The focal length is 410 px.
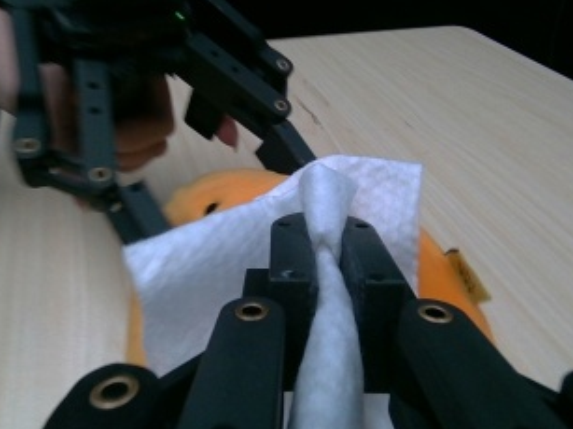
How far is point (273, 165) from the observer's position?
0.17 meters

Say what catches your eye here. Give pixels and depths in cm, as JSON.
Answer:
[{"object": "white wipe", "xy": [331, 273], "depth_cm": 8.4}]

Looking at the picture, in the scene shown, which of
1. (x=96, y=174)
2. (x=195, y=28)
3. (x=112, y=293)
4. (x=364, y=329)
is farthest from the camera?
(x=112, y=293)

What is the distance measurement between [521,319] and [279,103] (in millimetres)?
181

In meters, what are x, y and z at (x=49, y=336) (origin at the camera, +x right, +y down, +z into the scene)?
(-0.119, 0.062, 0.200)

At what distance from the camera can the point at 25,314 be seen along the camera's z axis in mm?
208

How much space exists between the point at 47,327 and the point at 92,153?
0.412 feet

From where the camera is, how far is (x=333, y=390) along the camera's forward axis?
0.06 metres

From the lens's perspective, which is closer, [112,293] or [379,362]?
[379,362]

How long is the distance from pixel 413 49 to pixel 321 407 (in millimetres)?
549

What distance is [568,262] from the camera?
0.26 m

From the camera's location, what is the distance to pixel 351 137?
357 mm

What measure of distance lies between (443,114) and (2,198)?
14.93 inches

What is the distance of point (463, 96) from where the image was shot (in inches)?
17.11

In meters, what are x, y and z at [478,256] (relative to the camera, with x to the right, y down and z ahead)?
(0.123, 0.027, 0.261)

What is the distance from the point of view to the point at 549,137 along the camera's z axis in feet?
1.25

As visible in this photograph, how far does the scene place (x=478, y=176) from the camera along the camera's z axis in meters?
0.33
